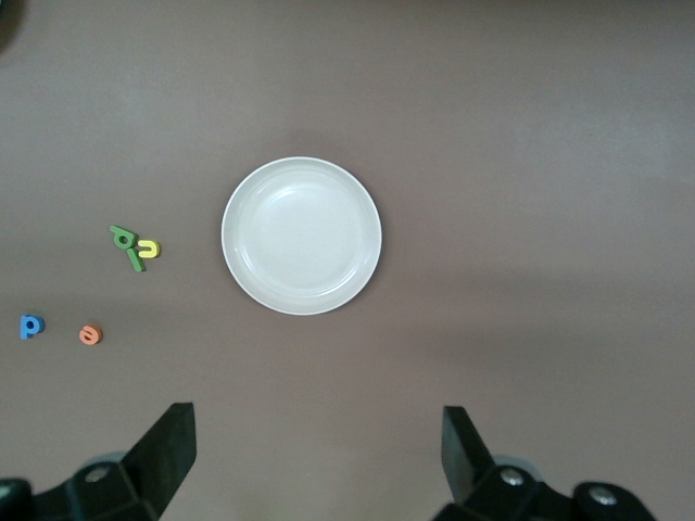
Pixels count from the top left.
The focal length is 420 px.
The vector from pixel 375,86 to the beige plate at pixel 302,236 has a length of 20.6 centimeters.
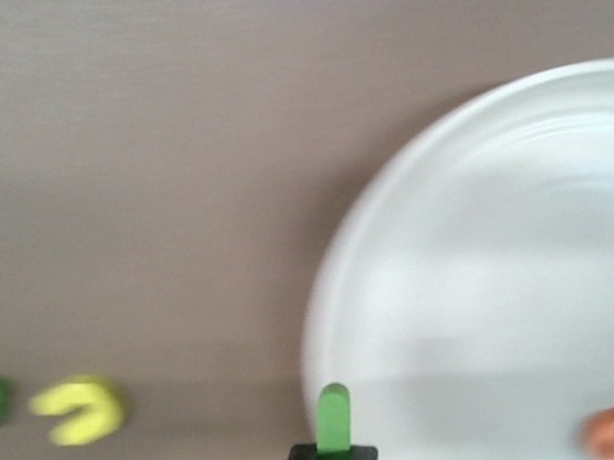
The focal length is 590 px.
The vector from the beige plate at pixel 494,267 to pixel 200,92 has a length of 12.0 centimeters.
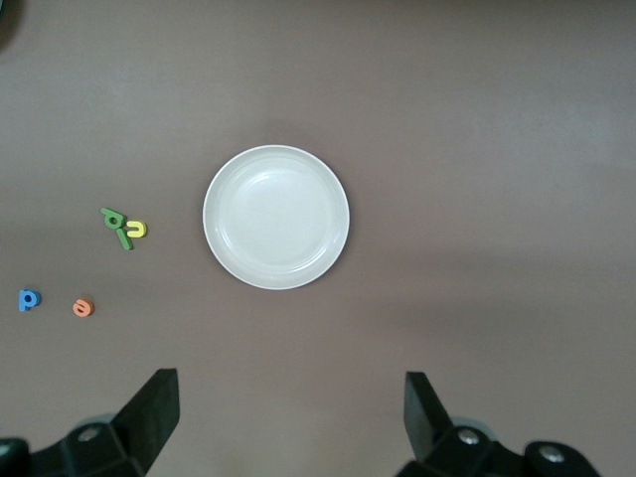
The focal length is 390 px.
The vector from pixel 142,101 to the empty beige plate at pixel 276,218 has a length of 24.0 centimeters.
